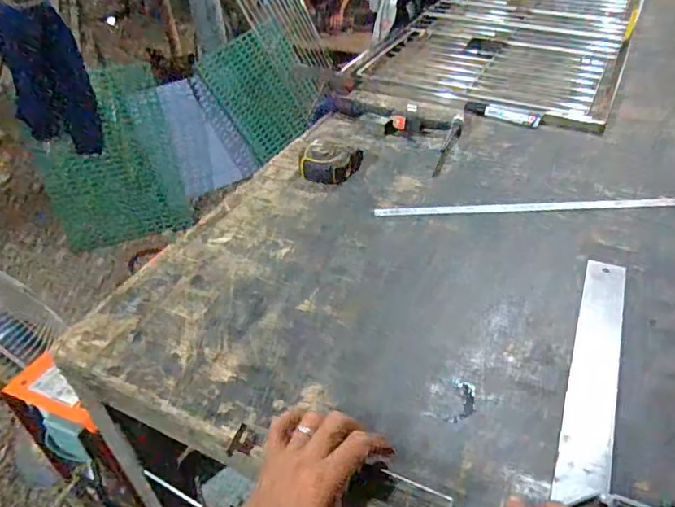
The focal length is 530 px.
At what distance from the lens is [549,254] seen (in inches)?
25.47

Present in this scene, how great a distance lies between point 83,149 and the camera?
6.590 ft

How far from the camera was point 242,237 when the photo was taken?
0.699 m

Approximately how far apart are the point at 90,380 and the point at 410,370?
0.330m

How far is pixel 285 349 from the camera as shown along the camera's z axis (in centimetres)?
54.7

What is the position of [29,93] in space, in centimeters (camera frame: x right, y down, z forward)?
(-112.3, -58.5, 197.1)

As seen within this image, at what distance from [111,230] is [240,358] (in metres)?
1.742

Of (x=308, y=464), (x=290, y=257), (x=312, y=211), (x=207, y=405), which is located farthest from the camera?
(x=312, y=211)

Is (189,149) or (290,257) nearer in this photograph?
(290,257)

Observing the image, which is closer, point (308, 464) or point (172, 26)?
point (308, 464)

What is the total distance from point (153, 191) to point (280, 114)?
1.995ft

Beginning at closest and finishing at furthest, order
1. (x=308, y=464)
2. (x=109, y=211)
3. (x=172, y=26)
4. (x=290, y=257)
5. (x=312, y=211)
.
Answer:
(x=308, y=464) < (x=290, y=257) < (x=312, y=211) < (x=109, y=211) < (x=172, y=26)

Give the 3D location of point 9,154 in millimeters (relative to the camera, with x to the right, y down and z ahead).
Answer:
(-1352, -408, 2223)

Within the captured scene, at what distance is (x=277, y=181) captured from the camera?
79.9 centimetres

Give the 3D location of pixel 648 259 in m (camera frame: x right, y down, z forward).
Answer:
(0.381, 0.007, 0.635)

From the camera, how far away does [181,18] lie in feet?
8.694

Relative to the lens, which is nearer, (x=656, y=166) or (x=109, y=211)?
(x=656, y=166)

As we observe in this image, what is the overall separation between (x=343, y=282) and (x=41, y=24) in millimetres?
1862

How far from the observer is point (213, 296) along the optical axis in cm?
61.3

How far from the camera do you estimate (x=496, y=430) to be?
47.2cm

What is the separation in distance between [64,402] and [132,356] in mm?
335

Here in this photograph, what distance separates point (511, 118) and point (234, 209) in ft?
1.659

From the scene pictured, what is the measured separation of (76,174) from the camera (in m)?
2.011
